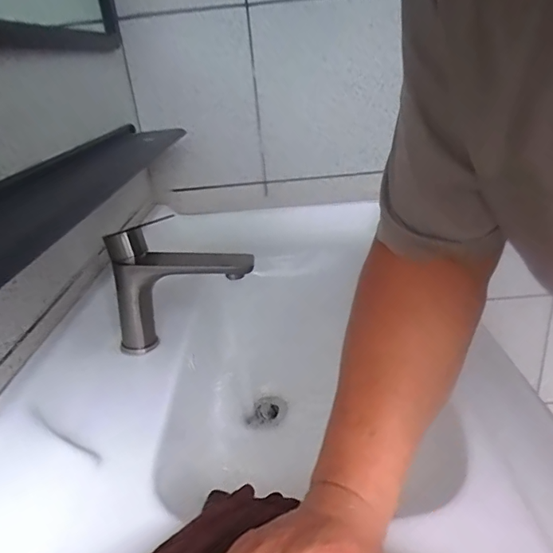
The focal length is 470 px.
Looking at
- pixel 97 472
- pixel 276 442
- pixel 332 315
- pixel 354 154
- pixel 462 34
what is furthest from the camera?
pixel 354 154

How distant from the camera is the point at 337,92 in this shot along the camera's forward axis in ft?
2.757

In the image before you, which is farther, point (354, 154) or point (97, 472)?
point (354, 154)

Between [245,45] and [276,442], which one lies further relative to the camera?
[245,45]

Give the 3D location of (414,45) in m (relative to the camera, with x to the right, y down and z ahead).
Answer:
(0.083, -0.138, 0.280)

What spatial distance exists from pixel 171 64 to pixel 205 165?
184 mm

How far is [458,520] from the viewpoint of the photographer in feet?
1.165

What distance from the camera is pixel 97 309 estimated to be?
1.963 feet

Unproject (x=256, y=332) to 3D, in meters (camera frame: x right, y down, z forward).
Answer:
(-0.030, 0.087, 0.723)

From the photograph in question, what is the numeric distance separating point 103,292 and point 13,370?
0.192 meters

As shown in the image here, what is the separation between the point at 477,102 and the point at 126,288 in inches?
16.66

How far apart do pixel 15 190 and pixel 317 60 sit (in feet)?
1.851

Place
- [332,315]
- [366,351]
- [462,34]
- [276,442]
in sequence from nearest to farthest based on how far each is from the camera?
[462,34] → [366,351] → [276,442] → [332,315]

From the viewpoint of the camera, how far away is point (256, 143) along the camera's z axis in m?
0.861

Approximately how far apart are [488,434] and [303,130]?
0.633m

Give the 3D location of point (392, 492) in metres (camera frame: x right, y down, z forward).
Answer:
(0.075, 0.140, 0.303)

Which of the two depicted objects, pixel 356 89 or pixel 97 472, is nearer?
pixel 97 472

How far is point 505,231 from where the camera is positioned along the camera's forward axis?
0.324 metres

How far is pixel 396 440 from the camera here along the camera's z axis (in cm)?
32.1

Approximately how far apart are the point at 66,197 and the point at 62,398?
20.8 cm

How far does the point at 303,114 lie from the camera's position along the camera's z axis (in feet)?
2.784

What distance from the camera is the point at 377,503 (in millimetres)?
298

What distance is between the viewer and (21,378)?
1.431 feet
